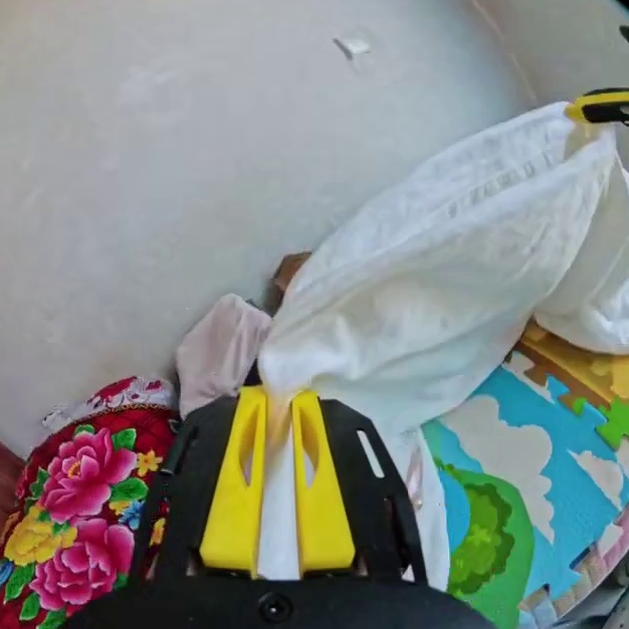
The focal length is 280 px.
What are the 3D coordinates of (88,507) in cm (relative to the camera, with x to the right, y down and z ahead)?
(-57.9, 46.1, 45.1)

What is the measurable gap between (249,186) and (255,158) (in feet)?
0.354

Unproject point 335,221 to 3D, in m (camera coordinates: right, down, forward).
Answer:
(0.086, -0.377, 1.139)

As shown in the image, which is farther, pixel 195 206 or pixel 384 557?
pixel 195 206

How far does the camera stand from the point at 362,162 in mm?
1108

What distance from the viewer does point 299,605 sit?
3.4 cm

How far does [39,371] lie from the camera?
2.607 feet

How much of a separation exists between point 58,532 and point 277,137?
55.81 inches

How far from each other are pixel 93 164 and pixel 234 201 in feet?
1.728

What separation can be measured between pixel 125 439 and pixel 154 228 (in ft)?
2.343

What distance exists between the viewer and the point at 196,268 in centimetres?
99.1

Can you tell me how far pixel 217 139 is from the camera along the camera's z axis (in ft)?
2.918

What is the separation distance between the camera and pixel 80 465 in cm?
55.2

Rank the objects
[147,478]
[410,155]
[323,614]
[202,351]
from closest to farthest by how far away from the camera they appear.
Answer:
[323,614]
[147,478]
[202,351]
[410,155]

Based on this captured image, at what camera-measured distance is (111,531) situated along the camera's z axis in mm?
408

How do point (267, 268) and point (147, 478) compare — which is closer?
point (147, 478)

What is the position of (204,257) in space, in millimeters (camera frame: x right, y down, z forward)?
(-392, -220, 991)

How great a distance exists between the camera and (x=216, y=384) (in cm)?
67.4

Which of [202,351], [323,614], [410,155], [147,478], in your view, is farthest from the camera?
[410,155]

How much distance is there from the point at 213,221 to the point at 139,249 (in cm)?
28.2

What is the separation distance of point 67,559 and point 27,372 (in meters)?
0.852

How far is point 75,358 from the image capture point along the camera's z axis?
864 millimetres

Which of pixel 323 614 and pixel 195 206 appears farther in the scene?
pixel 195 206
